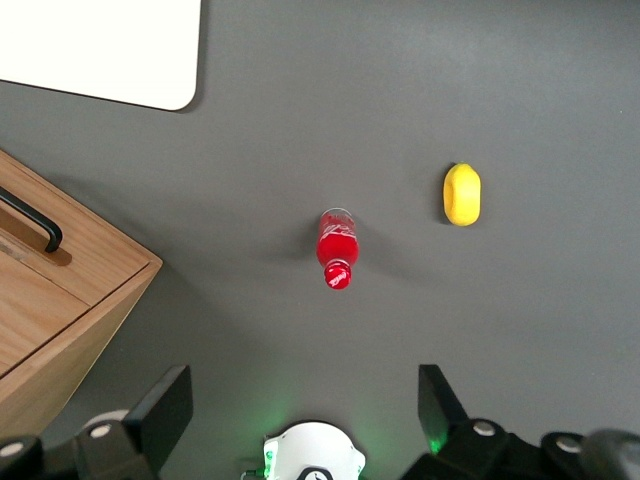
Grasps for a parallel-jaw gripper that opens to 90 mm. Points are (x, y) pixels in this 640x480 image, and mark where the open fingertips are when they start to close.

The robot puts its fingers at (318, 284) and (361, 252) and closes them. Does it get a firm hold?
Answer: Yes

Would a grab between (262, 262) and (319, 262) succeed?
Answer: No

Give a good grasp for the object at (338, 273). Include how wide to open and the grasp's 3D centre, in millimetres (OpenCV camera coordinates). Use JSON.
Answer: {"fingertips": [[315, 268], [360, 266]], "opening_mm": 49, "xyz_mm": [14, 30, 426]}

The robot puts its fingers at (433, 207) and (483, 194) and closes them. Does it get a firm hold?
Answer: Yes

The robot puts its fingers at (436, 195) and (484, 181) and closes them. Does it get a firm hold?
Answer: Yes

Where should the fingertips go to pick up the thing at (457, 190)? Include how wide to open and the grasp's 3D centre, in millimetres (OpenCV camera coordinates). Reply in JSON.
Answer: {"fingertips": [[436, 192], [482, 189]], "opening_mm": 63, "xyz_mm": [186, -68, 533]}

